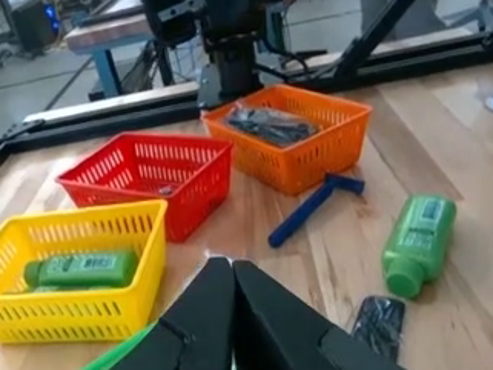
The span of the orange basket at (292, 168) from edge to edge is 0.167 m.
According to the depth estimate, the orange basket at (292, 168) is 0.460 m from the camera.
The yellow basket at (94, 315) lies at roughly 0.347 m from the camera.
